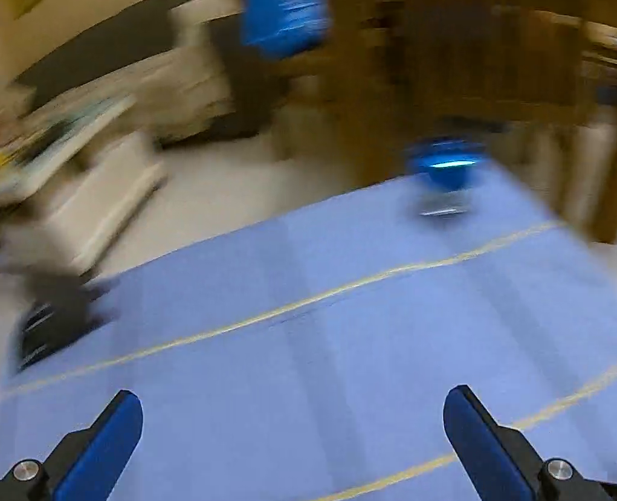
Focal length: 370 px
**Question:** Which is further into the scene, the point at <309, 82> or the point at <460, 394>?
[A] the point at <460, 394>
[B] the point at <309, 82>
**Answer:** B

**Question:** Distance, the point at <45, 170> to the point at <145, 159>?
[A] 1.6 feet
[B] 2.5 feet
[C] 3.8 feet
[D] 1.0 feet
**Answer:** A

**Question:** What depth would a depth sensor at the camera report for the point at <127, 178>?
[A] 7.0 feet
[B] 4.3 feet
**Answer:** B

